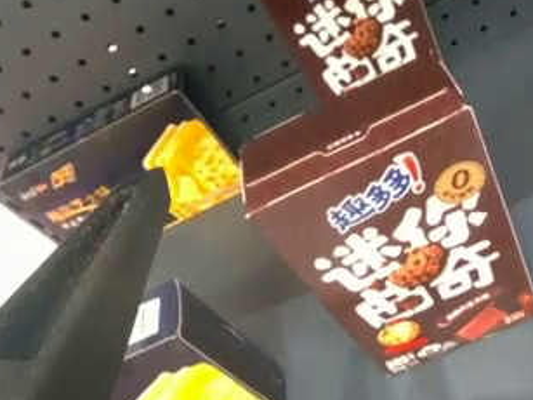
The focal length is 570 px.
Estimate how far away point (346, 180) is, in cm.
20.6
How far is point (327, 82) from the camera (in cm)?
40.2
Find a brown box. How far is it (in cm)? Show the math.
Location: (372, 195)
Edges: (244, 193), (462, 101)
Size in pixels = sqrt((462 - 244)^2 + (193 - 101)^2) = 237 px
Physical size ≈ 8.6 cm
Distance = focal length * physical size / size in pixels = 570 * 8.6 / 237 = 20.7 cm
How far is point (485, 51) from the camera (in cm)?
45.9
